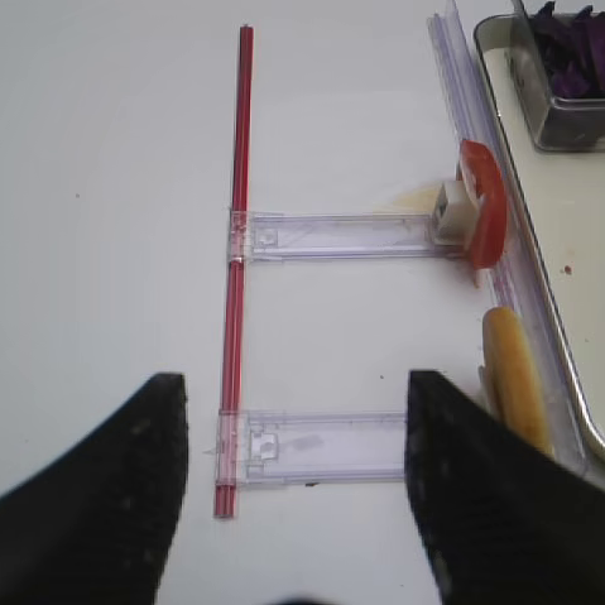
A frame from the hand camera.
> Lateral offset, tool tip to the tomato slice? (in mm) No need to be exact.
right by 107 mm
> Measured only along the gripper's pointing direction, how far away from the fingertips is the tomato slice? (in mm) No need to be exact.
250 mm
